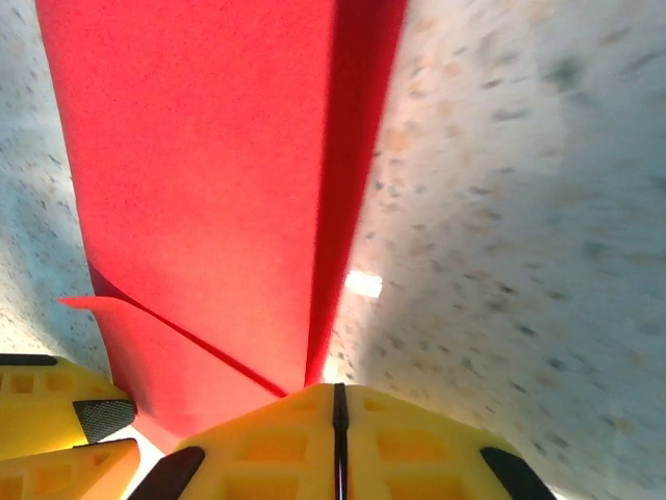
How far from the camera would you say point (85, 282) is?
1. 0.098 meters
2. 0.157 meters
=> 2
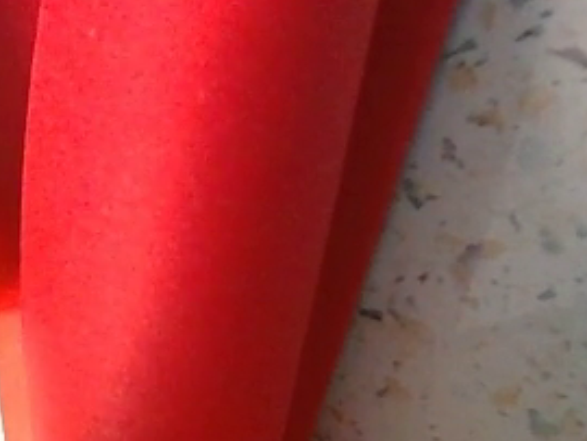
How far from the camera would you say point (522, 211) is?
1. 0.045 meters
2. 0.027 meters
3. 0.016 meters
4. 0.075 meters
=> 4
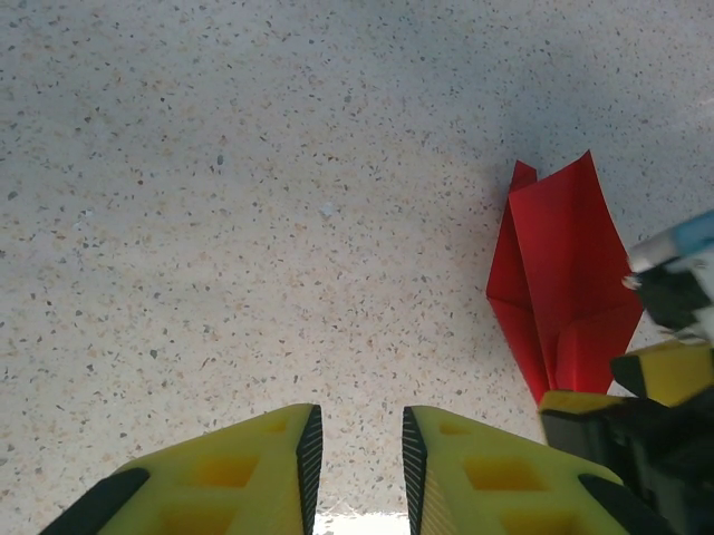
How far from the camera would you say point (404, 339) is?
1. 0.495 meters
2. 0.261 meters
=> 2
